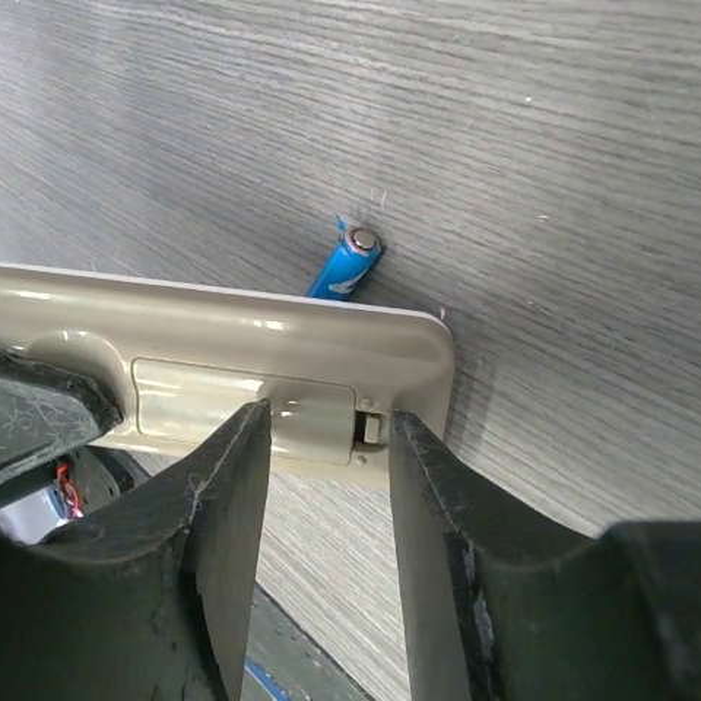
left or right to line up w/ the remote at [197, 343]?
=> Left
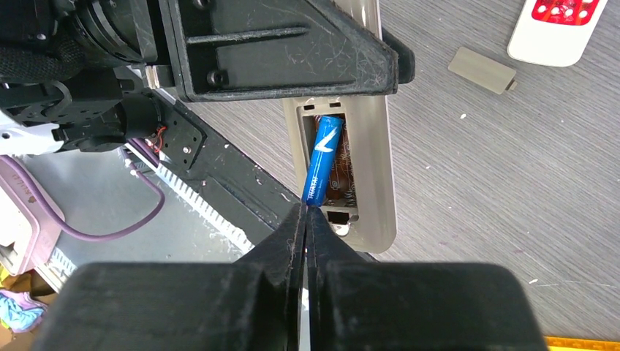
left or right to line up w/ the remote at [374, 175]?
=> Right
